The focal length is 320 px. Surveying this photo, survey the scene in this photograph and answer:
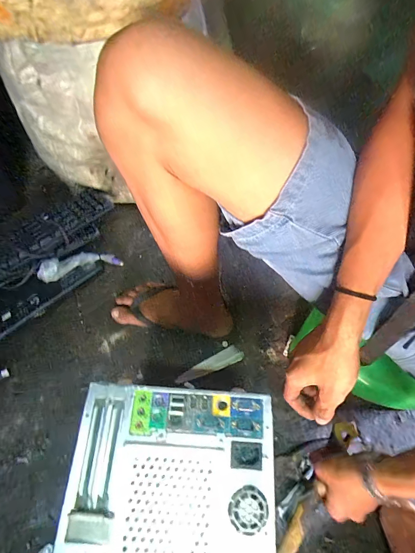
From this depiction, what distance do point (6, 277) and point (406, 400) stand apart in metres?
0.750

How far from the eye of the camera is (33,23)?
0.374m

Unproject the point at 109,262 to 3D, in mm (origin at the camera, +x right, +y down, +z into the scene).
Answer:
(-221, -31, 716)

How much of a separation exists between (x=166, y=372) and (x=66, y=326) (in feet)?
0.778

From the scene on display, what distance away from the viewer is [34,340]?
65.0 centimetres

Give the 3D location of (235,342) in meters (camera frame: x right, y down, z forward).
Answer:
(0.056, 0.135, 0.648)

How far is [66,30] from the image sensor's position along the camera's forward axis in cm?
37.9

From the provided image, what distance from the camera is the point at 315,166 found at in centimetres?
31.6

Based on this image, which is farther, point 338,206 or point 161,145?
point 338,206

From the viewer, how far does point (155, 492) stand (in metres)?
0.300

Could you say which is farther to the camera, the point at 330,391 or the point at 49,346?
the point at 49,346

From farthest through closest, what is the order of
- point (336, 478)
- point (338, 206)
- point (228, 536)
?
point (336, 478), point (338, 206), point (228, 536)

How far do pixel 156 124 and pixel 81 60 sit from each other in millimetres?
304

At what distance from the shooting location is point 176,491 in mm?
303

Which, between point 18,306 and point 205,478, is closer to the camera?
point 205,478

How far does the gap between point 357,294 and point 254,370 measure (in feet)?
1.147

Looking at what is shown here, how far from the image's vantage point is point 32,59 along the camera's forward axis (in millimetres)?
508

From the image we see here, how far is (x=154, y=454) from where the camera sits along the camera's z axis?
1.033ft

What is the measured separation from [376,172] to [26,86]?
597 mm

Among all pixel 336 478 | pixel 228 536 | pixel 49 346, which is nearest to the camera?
pixel 228 536

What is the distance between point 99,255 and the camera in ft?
2.327

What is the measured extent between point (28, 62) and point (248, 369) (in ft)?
2.160

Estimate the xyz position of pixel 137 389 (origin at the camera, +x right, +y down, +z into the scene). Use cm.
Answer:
(-7.5, 12.0, 33.8)
